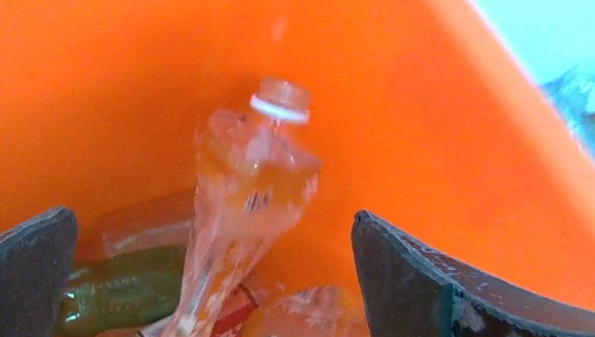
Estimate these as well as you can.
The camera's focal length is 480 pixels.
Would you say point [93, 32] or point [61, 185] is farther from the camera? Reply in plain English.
In terms of distance to the camera, between point [93, 32] and point [61, 185] the larger belongs to point [61, 185].
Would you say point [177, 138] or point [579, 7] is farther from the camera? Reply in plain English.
In terms of distance to the camera, between point [177, 138] and point [579, 7] the larger belongs to point [579, 7].
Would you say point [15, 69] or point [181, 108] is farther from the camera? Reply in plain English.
In terms of distance to the camera, between point [15, 69] and point [181, 108] the larger belongs to point [181, 108].
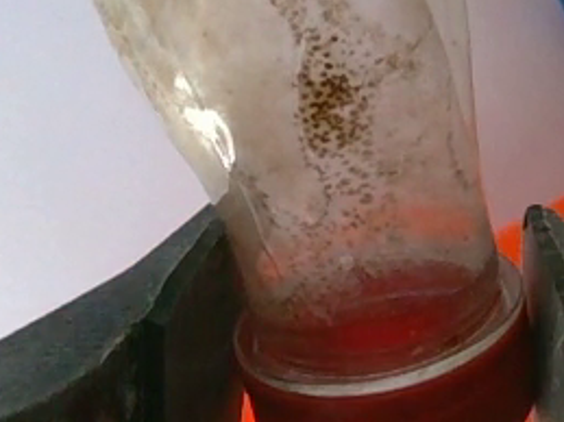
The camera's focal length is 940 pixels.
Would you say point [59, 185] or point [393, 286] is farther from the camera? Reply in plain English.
In terms of distance to the camera, between point [59, 185] and point [393, 286] the larger belongs to point [59, 185].
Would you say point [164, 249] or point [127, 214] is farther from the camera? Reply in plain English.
In terms of distance to the camera, between point [164, 249] and point [127, 214] the larger belongs to point [127, 214].
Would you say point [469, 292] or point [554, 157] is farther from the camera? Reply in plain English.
In terms of distance to the camera, between point [469, 292] and point [554, 157] the larger belongs to point [554, 157].
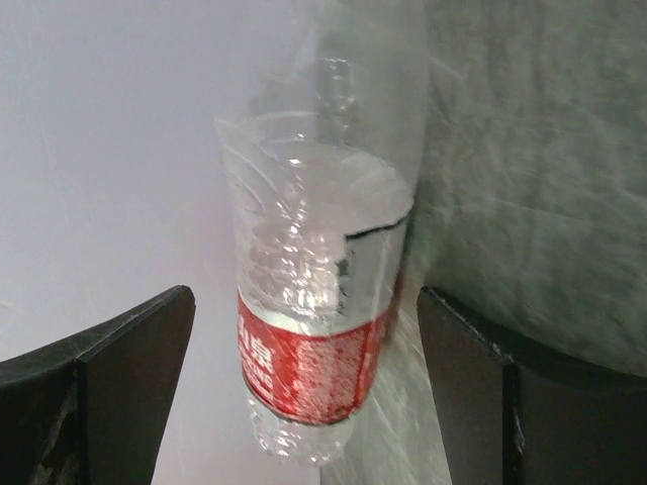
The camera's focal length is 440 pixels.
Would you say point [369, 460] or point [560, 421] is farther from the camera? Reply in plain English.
In terms of distance to the camera, between point [369, 460] and point [560, 421] the larger belongs to point [369, 460].
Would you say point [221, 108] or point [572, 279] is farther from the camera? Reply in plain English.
In terms of distance to the camera, between point [221, 108] and point [572, 279] the larger belongs to point [221, 108].
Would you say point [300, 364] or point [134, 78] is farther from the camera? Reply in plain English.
In terms of distance to the camera, between point [300, 364] and point [134, 78] the larger belongs to point [134, 78].
